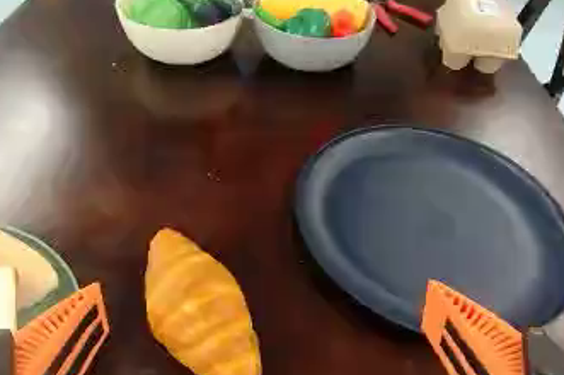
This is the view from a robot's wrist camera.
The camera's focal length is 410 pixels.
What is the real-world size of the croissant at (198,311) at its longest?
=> 113 mm.
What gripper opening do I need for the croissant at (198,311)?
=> 64 mm.
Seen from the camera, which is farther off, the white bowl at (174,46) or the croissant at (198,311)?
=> The white bowl.
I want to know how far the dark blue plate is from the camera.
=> 399 mm.
